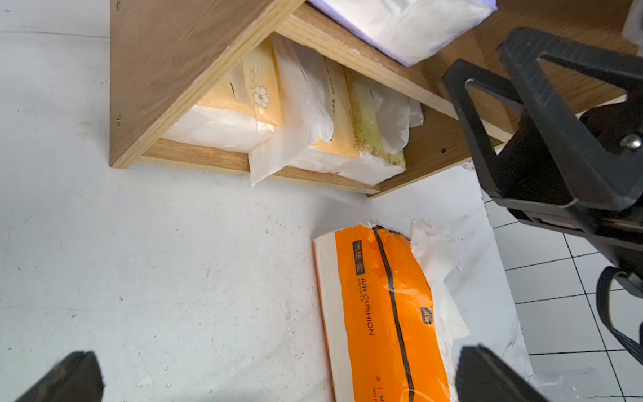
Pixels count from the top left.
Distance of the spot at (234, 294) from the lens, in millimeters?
Somewhere near 297 mm.
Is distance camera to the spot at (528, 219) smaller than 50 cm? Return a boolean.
true
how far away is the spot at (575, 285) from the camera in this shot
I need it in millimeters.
765 mm, roughly.
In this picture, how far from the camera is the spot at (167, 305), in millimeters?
252 mm.
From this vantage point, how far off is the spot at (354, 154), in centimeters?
It's about 35.7 cm away.
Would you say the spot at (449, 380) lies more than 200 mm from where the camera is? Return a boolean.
true
